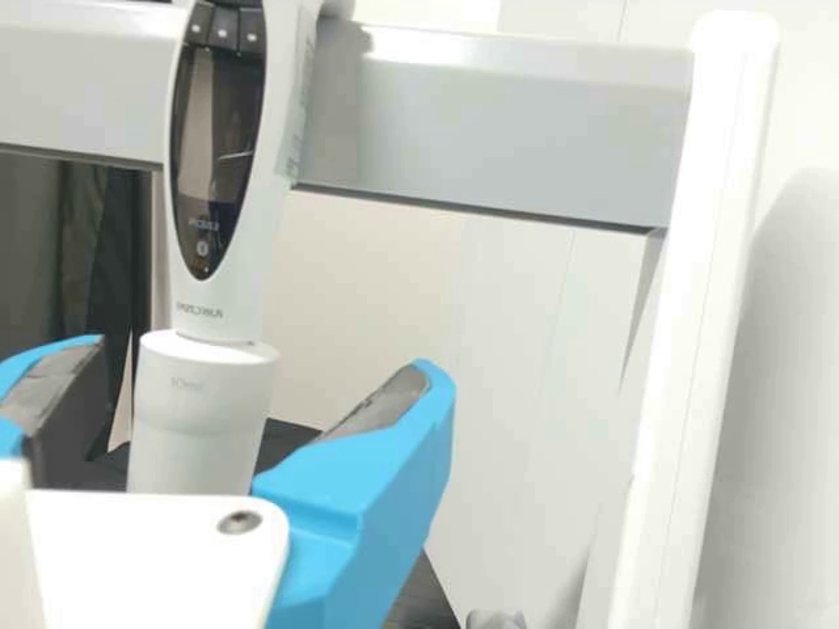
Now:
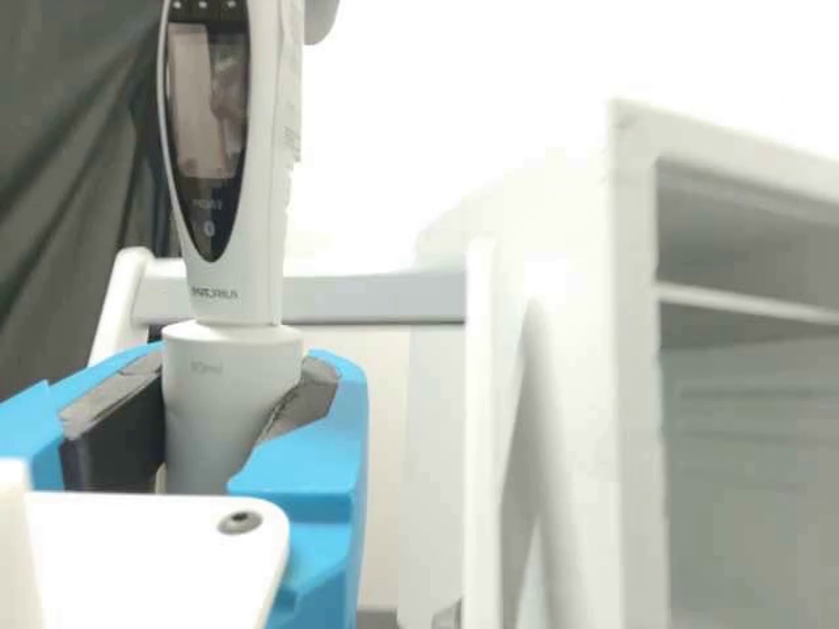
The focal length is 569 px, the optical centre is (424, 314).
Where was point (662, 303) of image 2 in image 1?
out of view
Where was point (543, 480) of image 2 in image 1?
[742, 556]
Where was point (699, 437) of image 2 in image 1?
out of view
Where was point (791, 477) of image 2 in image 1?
out of view
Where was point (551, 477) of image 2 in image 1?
[769, 569]
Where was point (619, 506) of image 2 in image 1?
out of view
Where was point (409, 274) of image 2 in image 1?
[535, 88]
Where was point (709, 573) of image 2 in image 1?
out of view
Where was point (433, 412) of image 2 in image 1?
[503, 298]
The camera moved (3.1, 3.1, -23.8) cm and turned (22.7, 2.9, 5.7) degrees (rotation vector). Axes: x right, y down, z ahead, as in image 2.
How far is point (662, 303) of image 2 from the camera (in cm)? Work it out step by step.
Same point in image 1: out of view, so can't triangulate
Depth ≈ 37.8 cm
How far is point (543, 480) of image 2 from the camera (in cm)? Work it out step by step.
Same point in image 1: (742, 556)
Lens distortion: small
Corrected for the turn = (742, 556) rotated by (-22.7, -2.9, -5.7) degrees = (832, 835)
Shift in y = 835 − 480 = 355 px
Pixels from centre = 835 − 314 = 521 px
Depth = (focal length × move down − pixels from centre × move ahead) / shift = (569 × 3.1 − 521 × (-23.8)) / 355 = (1763.9 − (-12399.8)) / 355 = 14163.7 / 355 = 39.9 cm
